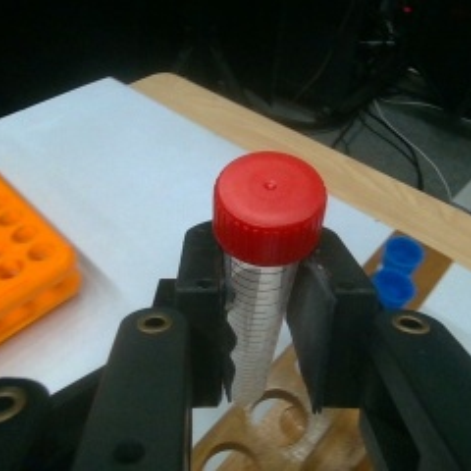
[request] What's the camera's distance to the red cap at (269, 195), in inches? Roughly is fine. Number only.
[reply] 3
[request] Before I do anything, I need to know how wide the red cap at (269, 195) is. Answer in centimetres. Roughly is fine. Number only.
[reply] 2
